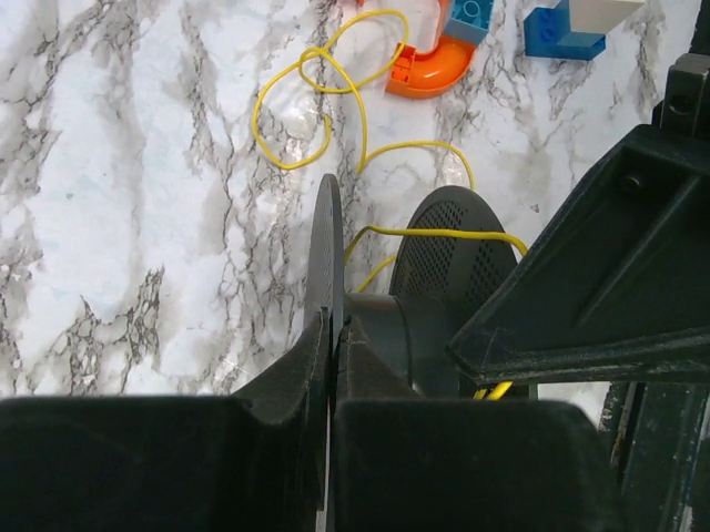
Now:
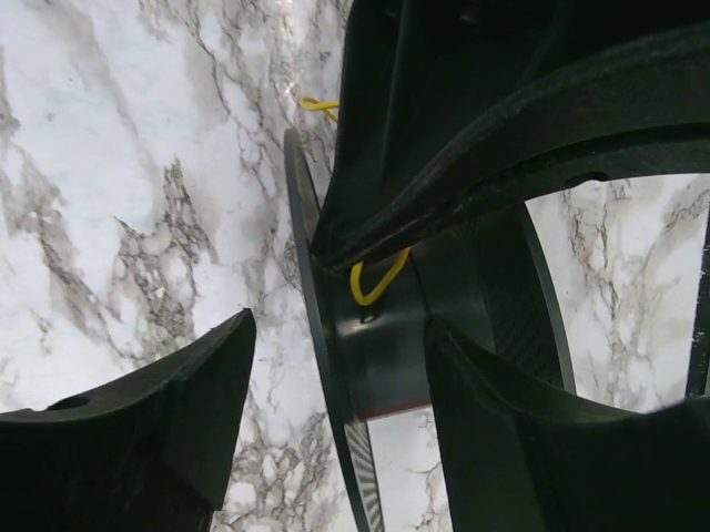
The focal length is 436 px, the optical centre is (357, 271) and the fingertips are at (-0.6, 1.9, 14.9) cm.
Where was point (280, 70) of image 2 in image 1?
[280, 231]
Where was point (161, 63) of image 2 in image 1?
[186, 191]
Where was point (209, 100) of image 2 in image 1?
[212, 232]
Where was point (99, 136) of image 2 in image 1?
[104, 226]
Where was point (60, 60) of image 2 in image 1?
[104, 158]
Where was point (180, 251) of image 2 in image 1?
[127, 347]
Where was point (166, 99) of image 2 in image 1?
[177, 218]
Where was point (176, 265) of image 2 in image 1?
[118, 359]
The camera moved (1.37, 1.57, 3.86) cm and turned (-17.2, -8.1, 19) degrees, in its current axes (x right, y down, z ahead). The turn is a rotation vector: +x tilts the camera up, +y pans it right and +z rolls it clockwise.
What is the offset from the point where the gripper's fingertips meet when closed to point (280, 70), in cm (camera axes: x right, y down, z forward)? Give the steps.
Same point in image 1: (280, 231)
Lens distortion: small
Corrected for the turn = (280, 231) rotated by (17.2, 8.1, -19) degrees = (307, 115)
Parallax in y = 115 - 70 = 45 px
Pixels from centre = 115 - 271 = -156 px
Depth = (focal length × move down - pixels from centre × move ahead) / parallax = (436 × 1.57 - (-156) × 3.86) / 45 = (684.52 - (-602.16)) / 45 = 1286.68 / 45 = 28.6 cm
Right of the camera ≈ -5.2 cm
Down from the camera ≈ -13.4 cm
Offset = (right, down, depth) - fingertips = (-5.2, -13.4, 28.6) - (-0.6, 1.9, 14.9) = (-4.6, -15.3, 13.7) cm
Between the fingers? no
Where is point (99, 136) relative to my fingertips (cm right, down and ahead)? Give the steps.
Same point in image 1: (104, 226)
Lens distortion: small
Corrected for the turn = (104, 226) rotated by (17.2, 8.1, -19) degrees = (148, 172)
Parallax in x = 148 - 99 = 49 px
Pixels from centre = 148 - 357 = -209 px
Depth = (focal length × move right - pixels from centre × move ahead) / parallax = (436 × 1.37 - (-209) × 3.86) / 49 = (597.32 - (-806.74)) / 49 = 1404.06 / 49 = 28.7 cm
Right of the camera ≈ -17.3 cm
Down from the camera ≈ -8.9 cm
Offset = (right, down, depth) - fingertips = (-17.3, -8.9, 28.7) - (-0.6, 1.9, 14.9) = (-16.7, -10.8, 13.8) cm
Between the fingers? no
